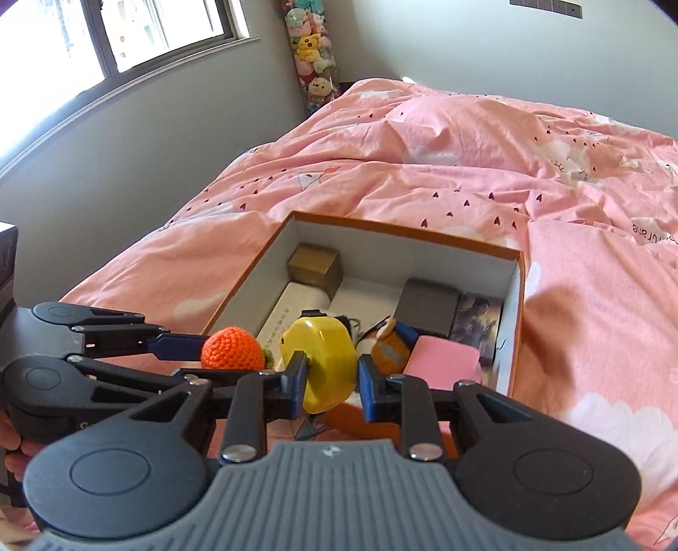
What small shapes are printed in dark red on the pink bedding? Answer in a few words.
small hearts

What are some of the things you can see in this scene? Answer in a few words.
bed, open box, small objects, window, grippers

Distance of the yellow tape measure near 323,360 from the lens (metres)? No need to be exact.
0.14 meters

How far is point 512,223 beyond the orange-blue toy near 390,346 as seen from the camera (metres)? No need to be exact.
0.12 meters

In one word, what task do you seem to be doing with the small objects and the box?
packing

